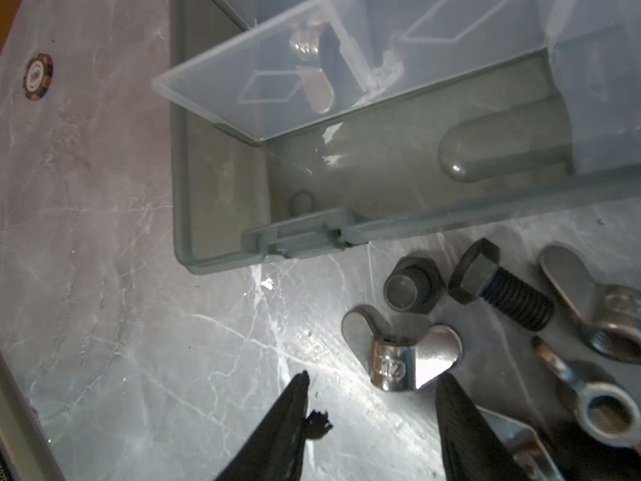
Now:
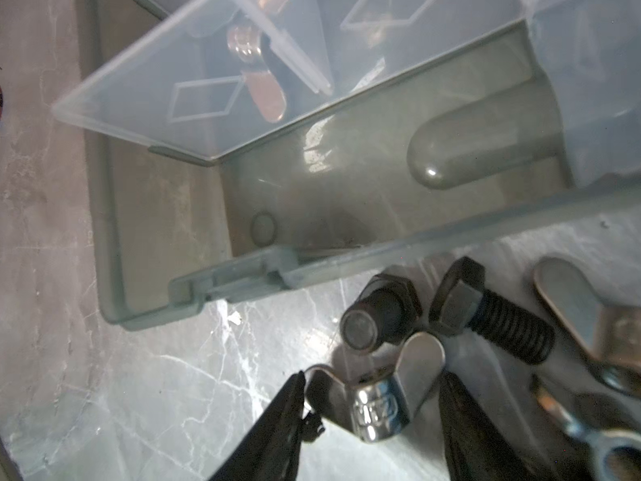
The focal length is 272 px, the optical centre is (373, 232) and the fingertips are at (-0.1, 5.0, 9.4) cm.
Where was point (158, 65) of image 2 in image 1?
[247, 55]
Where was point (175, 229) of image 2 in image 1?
[217, 201]
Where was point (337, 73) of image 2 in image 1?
[383, 77]
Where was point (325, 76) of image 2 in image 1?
[374, 78]
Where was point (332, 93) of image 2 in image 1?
[376, 93]
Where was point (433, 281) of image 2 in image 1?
[452, 260]
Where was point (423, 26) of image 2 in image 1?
[463, 45]
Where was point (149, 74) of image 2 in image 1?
[238, 61]
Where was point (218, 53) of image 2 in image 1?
[279, 50]
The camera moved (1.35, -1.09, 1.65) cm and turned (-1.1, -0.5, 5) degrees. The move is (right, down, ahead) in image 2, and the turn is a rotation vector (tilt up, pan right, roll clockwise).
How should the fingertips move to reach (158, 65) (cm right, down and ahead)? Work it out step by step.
Same point in image 1: (247, 55)
Lens distortion: small
Corrected for the turn = (247, 55) rotated by (1.1, 0.5, -5) degrees = (233, 60)
Disparity in x = 233 - 158 = 75 px
Pixels from centre = 233 - 373 = -140 px
Depth = (focal length * move right - pixels from centre * move ahead) / disparity = (272 * 1.35 - (-140) * 1.65) / 75 = (367.2 - (-231)) / 75 = 598.2 / 75 = 8.0 cm
Right of the camera ≈ -6.3 cm
Down from the camera ≈ -4.6 cm
From the fingertips = (right, down, depth) - fingertips = (-6.3, -4.6, 8.0) - (-0.1, 5.0, 9.4) = (-6.2, -9.6, -1.4) cm
Would the fingertips close on that exact spot? no
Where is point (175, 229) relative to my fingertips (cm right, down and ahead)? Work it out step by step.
Same point in image 1: (217, 201)
Lens distortion: small
Corrected for the turn = (217, 201) rotated by (1.1, 0.5, -5) degrees = (218, 209)
Disparity in x = 218 - 175 = 43 px
Pixels from centre = 218 - 373 = -155 px
Depth = (focal length * move right - pixels from centre * move ahead) / disparity = (272 * 1.35 - (-155) * 1.65) / 43 = (367.2 - (-255.75)) / 43 = 622.95 / 43 = 14.5 cm
Right of the camera = (x - centre x) * depth / focal length = (175 - 373) * 14.5 / 272 = -10.6 cm
Down from the camera = (y - centre y) * depth / focal length = (229 - 232) * 14.5 / 272 = -0.2 cm
From the fingertips = (right, down, depth) - fingertips = (-10.6, -0.2, 14.5) - (-0.1, 5.0, 9.4) = (-10.5, -5.2, 5.1) cm
Would the fingertips close on that exact spot? no
